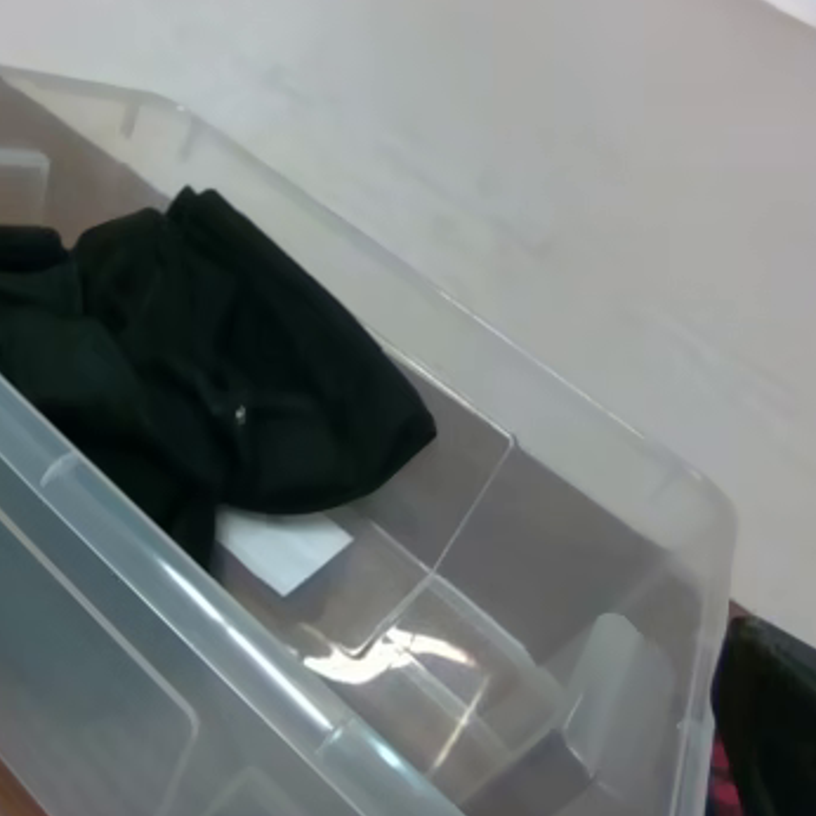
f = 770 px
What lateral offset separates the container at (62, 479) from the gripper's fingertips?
62 mm left
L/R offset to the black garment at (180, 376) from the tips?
66 mm left
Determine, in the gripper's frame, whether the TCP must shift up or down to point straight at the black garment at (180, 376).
down
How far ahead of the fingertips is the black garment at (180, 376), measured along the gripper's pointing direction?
approximately 223 mm
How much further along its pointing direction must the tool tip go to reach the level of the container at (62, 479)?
approximately 78 mm
